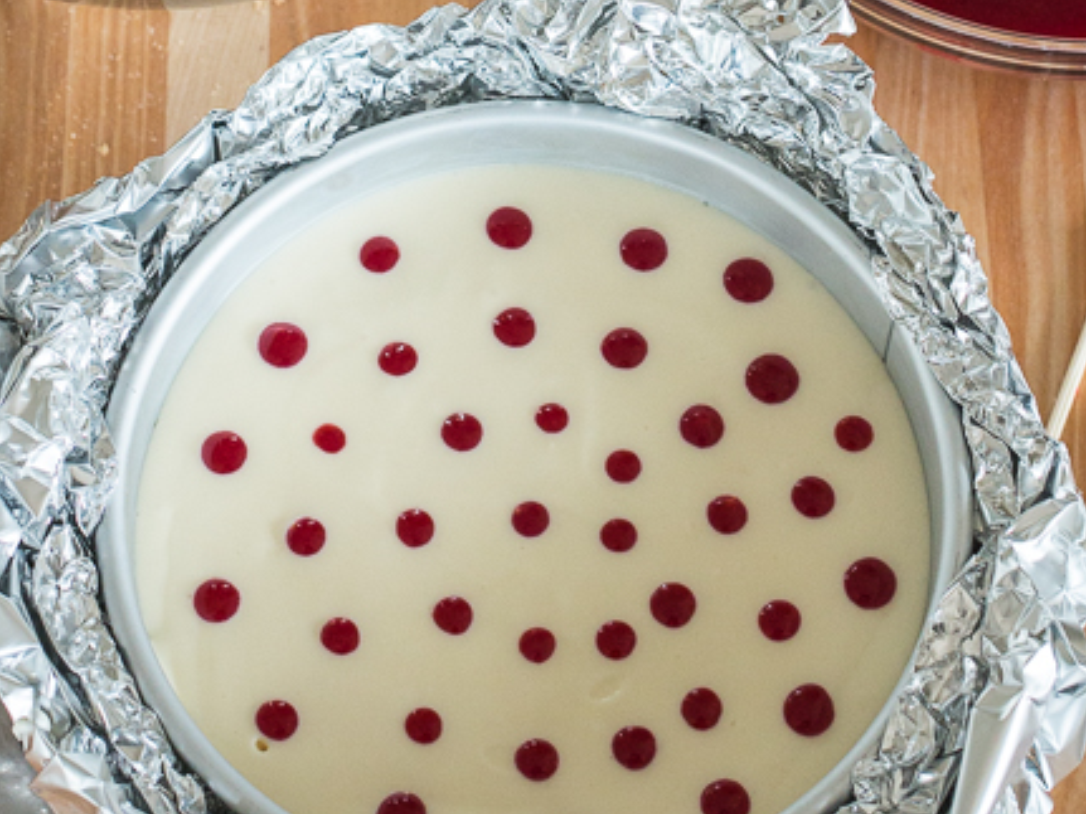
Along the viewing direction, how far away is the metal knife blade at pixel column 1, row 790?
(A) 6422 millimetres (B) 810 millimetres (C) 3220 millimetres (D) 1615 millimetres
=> (B) 810 millimetres
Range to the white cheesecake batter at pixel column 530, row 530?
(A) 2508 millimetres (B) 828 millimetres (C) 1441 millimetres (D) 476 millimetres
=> (B) 828 millimetres
